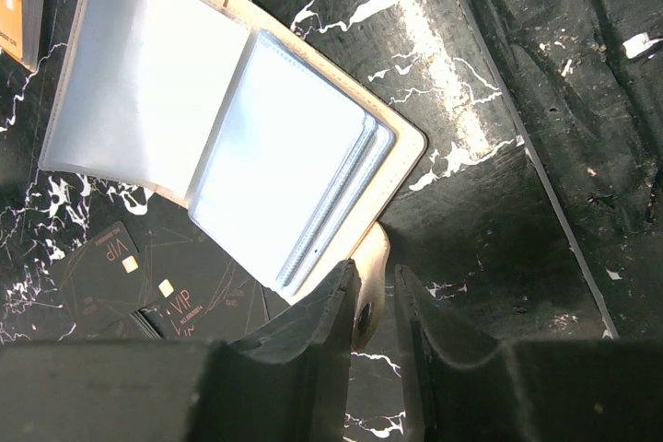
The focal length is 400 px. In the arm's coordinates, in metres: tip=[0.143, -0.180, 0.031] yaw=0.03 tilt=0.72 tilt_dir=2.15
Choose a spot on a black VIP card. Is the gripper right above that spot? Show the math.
Black VIP card: pixel (105, 287)
Spot straight below the gripper: (383, 262)
Offset right in the image: about -0.208 m
Offset up in the image: about -0.056 m
Image right, in the arm's axes = (cos(yaw), sin(yaw)) = (cos(0.03), sin(0.03)) = (1.000, 0.030)
Image up, in the arm's axes = (-sin(yaw), cos(yaw)) = (-0.030, 1.000)
Move = offset right * image right + offset up * image up = -0.208 * (1.000, 0.030) + (-0.056) * (-0.030, 1.000) = (-0.206, -0.062) m
Target = tip + move = (0.143, -0.180) + (-0.206, -0.062) = (-0.063, -0.242) m
Length of the move = sqrt((-0.206)^2 + (-0.062)^2) = 0.215 m
Lined up (within 0.02 m)? 0.215 >= 0.02, so no
